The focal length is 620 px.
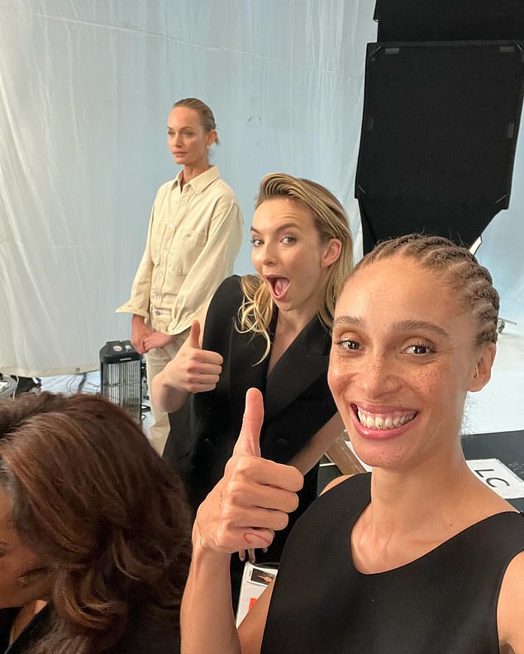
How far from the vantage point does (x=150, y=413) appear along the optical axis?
8.92 feet

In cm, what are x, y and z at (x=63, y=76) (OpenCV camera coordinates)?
(-84, -105, 262)

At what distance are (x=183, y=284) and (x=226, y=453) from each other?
1.02 m

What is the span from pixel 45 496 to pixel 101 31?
7.90 feet

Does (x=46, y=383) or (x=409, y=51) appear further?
(x=46, y=383)

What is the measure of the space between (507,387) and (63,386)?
7.03ft

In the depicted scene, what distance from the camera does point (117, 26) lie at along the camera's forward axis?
265 cm

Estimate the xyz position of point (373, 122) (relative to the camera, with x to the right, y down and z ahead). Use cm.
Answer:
(20, -37, 112)

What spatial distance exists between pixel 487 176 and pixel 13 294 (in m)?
2.27

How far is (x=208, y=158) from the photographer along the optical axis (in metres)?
2.22

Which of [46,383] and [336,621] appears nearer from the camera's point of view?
[336,621]

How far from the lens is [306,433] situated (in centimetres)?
119

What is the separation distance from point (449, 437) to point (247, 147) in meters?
2.59

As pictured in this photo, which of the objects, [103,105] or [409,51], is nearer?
[409,51]

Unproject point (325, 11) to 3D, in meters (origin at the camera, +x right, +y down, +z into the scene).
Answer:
(0.29, -1.46, 2.89)

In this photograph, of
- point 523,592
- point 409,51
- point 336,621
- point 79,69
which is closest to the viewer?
point 523,592

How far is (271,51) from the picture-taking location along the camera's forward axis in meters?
2.87

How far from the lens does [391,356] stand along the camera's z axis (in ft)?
1.97

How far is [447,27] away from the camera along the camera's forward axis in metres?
1.03

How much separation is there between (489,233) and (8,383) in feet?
8.93

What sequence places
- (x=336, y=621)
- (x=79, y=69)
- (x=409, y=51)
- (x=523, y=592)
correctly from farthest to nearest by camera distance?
1. (x=79, y=69)
2. (x=409, y=51)
3. (x=336, y=621)
4. (x=523, y=592)

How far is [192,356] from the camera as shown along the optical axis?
3.44 feet

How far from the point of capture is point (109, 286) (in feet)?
9.64
